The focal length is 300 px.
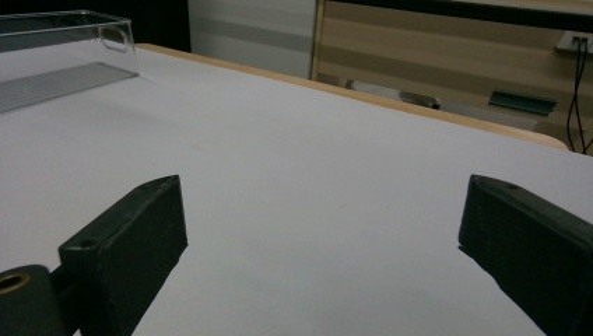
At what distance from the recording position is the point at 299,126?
1.114 feet

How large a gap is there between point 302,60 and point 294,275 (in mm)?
1444

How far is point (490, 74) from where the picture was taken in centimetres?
118.4

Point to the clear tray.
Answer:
(63, 53)

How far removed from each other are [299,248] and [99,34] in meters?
0.371

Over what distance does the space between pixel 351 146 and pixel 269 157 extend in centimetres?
8.8

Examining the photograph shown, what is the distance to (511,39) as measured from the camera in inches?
43.25

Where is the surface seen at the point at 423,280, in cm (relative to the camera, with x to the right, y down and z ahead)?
(7.7, 6.7, 18.1)

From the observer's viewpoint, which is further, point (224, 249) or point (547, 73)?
point (547, 73)

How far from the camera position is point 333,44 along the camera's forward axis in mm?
1422

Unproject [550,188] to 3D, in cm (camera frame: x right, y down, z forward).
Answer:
(22.8, 1.7, 26.9)

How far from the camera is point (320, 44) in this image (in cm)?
145.4

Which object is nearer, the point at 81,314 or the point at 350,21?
the point at 81,314

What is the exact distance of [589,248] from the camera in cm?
6.0

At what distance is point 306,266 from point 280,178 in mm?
90

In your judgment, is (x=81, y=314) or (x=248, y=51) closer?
(x=81, y=314)

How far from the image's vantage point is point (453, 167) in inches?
11.39

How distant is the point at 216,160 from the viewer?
0.892 feet
